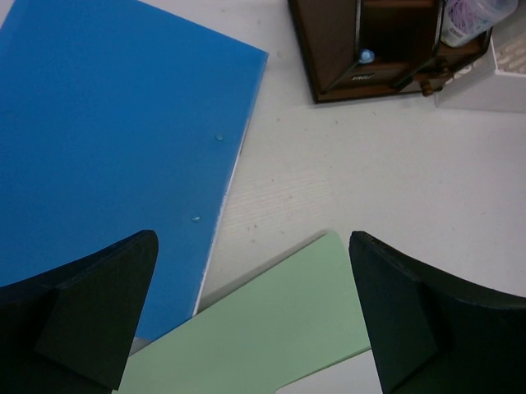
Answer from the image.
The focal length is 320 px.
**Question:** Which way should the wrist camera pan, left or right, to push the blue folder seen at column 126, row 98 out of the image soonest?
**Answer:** Right

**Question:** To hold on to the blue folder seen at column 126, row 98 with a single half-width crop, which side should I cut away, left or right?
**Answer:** Right

